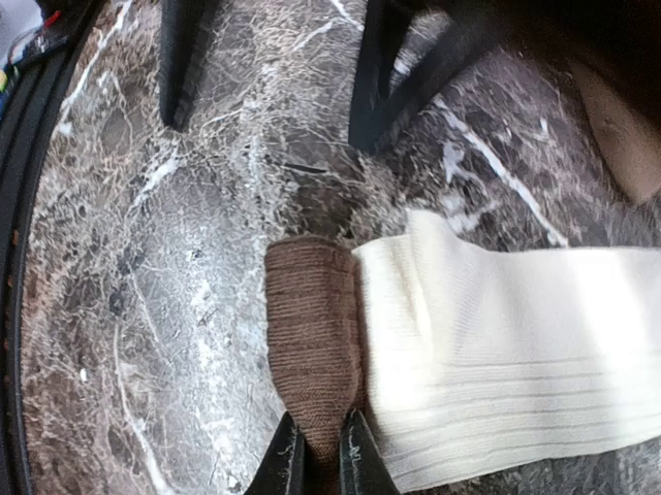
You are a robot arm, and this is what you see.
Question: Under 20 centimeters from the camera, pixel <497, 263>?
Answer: yes

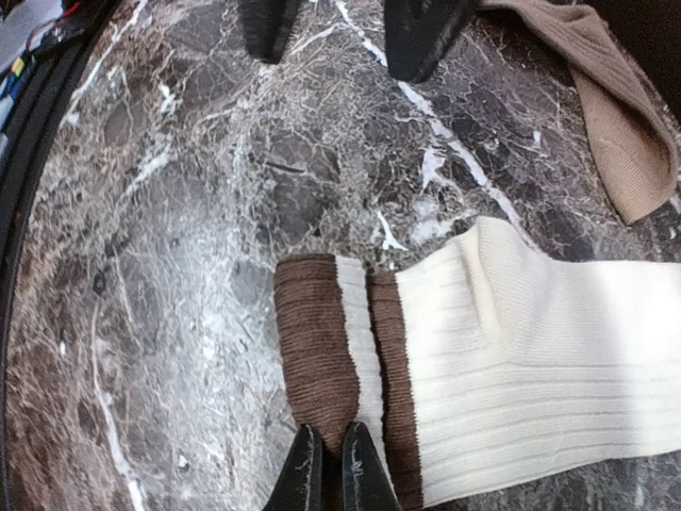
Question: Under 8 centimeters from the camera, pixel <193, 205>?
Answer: no

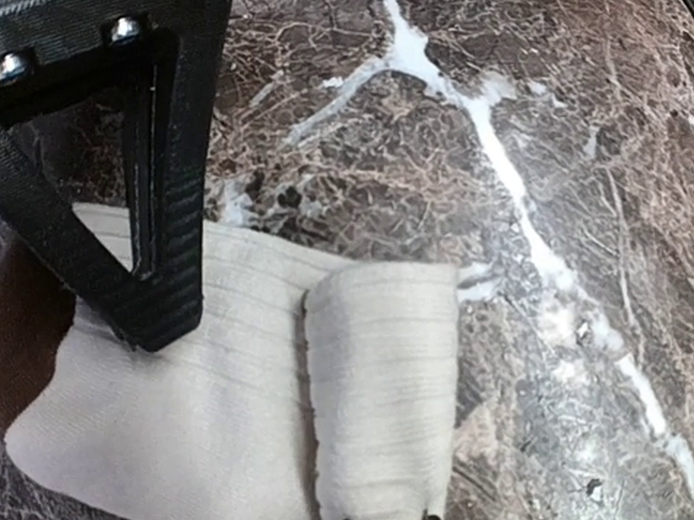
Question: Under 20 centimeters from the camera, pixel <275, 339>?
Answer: yes

